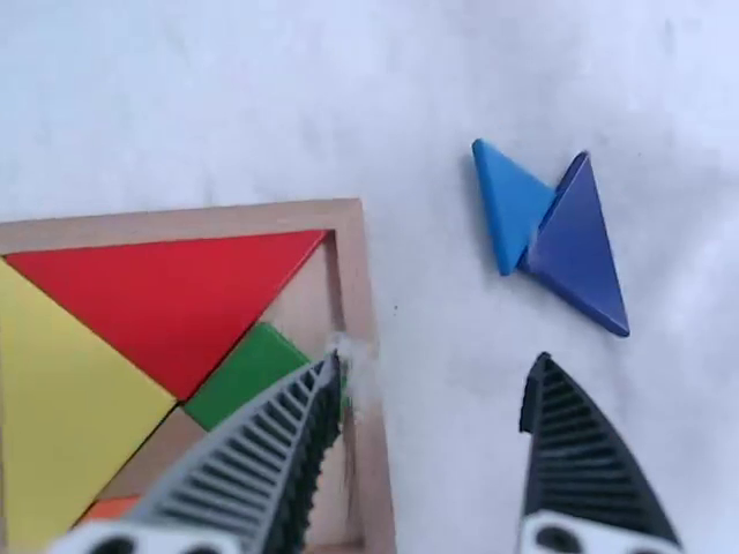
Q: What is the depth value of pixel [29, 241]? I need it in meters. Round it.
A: Approximately 0.16 m.
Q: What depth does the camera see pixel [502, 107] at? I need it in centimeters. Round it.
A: Approximately 19 cm.
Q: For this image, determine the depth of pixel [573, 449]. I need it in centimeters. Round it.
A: Approximately 9 cm.
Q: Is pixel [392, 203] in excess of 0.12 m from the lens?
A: Yes.
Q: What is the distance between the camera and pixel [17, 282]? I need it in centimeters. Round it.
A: Approximately 15 cm.
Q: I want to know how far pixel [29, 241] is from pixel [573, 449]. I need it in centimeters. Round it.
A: Approximately 16 cm.
